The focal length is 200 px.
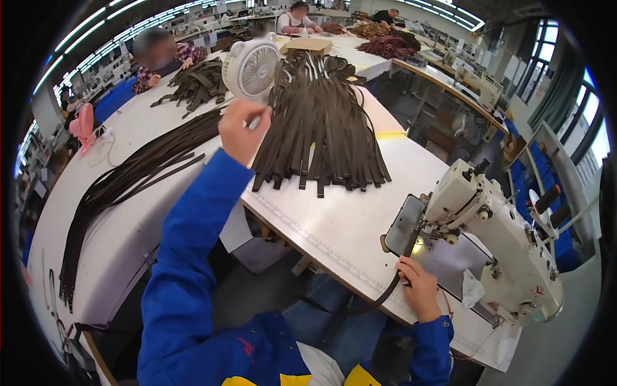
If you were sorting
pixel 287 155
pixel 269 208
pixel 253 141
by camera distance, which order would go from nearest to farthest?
pixel 253 141, pixel 269 208, pixel 287 155

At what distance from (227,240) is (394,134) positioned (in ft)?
2.261

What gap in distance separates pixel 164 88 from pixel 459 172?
150.7cm

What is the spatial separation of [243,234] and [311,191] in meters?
0.341

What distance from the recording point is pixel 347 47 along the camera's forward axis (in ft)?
4.262

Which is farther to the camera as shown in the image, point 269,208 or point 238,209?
point 238,209

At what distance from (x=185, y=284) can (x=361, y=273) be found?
0.324m

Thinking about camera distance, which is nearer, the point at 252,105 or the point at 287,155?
the point at 252,105

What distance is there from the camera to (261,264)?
95.4 cm

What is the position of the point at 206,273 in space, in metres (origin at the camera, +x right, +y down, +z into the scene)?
(-0.190, 0.126, 0.289)

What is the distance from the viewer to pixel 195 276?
0.786 ft

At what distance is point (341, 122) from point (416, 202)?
1.064ft

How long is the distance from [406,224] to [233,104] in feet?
1.456

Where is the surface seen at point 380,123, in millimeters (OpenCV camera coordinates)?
(226, -273, 627)

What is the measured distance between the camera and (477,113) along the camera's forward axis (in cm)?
120.9

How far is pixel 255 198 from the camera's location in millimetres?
447

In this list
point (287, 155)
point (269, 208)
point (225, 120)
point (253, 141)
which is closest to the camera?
point (225, 120)

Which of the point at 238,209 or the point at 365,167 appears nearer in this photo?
the point at 365,167

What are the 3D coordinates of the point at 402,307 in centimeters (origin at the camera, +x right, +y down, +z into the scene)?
(18.2, 22.4, 34.3)

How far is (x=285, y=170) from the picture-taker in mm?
463

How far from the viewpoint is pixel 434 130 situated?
181.0 cm

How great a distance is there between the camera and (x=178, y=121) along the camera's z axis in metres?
0.606

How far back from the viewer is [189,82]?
26.33 inches
